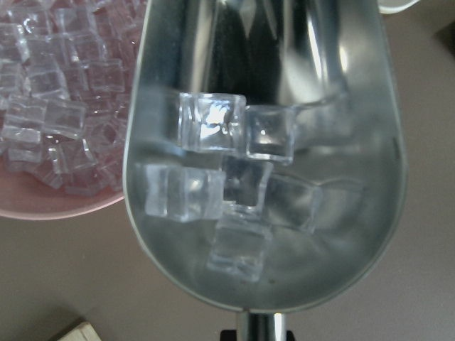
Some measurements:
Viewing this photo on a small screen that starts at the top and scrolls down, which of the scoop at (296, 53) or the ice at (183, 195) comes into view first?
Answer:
the scoop
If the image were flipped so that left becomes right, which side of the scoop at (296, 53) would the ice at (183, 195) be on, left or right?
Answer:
right
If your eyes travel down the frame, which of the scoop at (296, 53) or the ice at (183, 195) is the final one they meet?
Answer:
the ice
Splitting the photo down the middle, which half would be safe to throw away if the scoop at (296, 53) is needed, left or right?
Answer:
left
